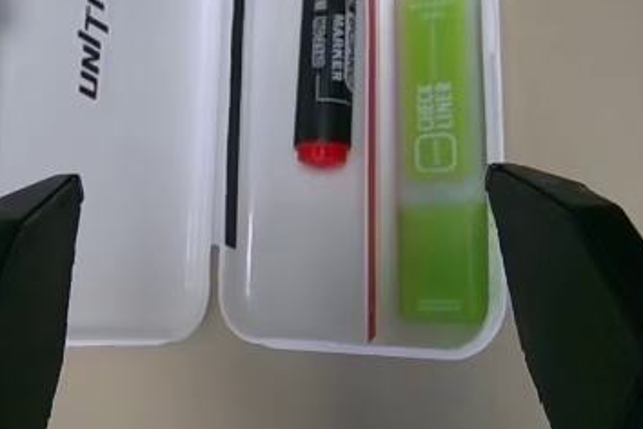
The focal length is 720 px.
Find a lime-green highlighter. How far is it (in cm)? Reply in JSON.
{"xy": [442, 219], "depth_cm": 20.9}
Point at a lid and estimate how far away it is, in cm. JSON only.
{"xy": [91, 73], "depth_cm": 21.9}
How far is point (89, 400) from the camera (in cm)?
25.1
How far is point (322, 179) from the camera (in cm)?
23.1
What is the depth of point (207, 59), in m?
0.245
